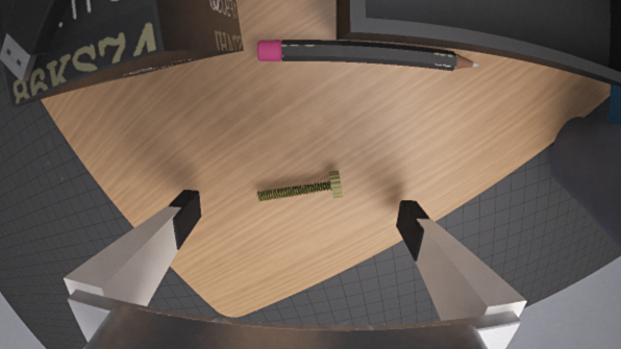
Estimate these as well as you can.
In the camera's picture, would you move the gripper up or down to point at the pencil located at 361,53?
1) up 2) down
Answer: 1)
How far the fingers are from the box located at 128,7?
1) 55 cm 2) 34 cm 3) 13 cm 4) 21 cm
Answer: 3)
Please report the left/right offset of the pencil located at 361,53 from the gripper.
1) right 3 cm 2) left 3 cm
Answer: 1)
Work out how the tool tip must move in its own frame to touch the bolt located at 302,190. No need to be exact.
Answer: Right 0 cm, up 1 cm, forward 1 cm.
From the tips of the fingers, how far forward along the approach axis is the spot at 215,244? No need to be exact.
Answer: 2 cm.
In end-effector terms, how much left/right and up/down until the tool tip points at the cup located at 596,172?
1) right 16 cm, down 4 cm 2) left 16 cm, down 4 cm 3) left 16 cm, up 4 cm 4) right 16 cm, up 4 cm
Answer: 4)
left/right distance from the fingertips to the spot at 246,173
1) left 3 cm 2) right 3 cm
Answer: 1)
Lateral shift needed to align the end effector with the spot at 215,244?
1) right 5 cm 2) left 5 cm
Answer: 2)
